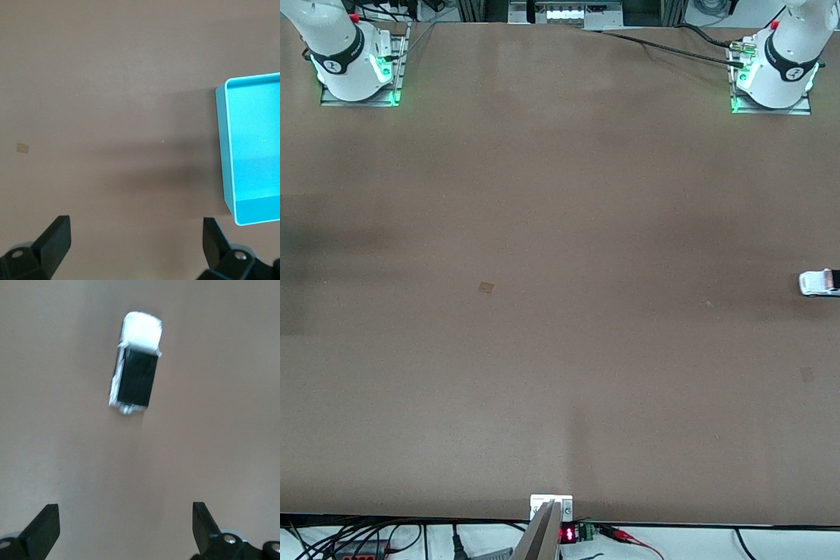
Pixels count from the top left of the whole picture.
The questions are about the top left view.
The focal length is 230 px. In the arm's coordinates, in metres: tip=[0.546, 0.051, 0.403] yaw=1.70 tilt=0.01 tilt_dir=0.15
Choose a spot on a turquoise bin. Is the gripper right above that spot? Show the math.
Turquoise bin: at (222, 152)
Where the gripper would land: (147, 144)
Gap right in the image ≈ 0.181 m
Gap up in the image ≈ -0.018 m
Image right, in the arm's axes = (cos(yaw), sin(yaw)) = (cos(1.70), sin(1.70)) = (-0.129, 0.992)
Image up, in the arm's axes = (-sin(yaw), cos(yaw)) = (-0.992, -0.129)
Move = gap right * image right + gap up * image up = 0.181 * (-0.129, 0.992) + (-0.018) * (-0.992, -0.129) = (-0.005, 0.182) m
Goal = tip + move = (0.546, 0.051) + (-0.005, 0.182) = (0.541, 0.233) m
Distance to move = sqrt((-0.005)^2 + 0.182^2) = 0.182 m
Lined up (within 0.02 m)? 0.182 >= 0.02, so no
